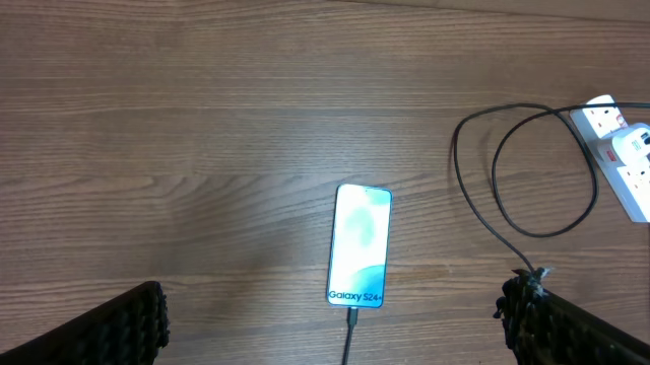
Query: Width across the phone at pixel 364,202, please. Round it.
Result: around 7 centimetres
